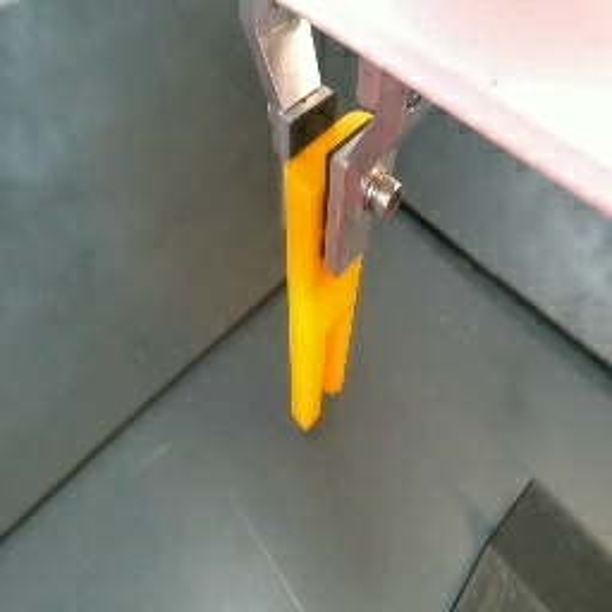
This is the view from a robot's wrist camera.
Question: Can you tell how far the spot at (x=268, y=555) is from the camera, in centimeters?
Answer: ~23.1 cm

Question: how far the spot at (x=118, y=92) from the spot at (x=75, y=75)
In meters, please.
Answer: ~0.026 m

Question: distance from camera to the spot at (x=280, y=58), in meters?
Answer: ~0.118 m

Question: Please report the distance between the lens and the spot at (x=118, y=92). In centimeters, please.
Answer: ~25.5 cm

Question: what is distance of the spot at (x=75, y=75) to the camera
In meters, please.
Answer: ~0.242 m

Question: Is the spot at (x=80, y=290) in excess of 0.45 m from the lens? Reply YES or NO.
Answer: NO

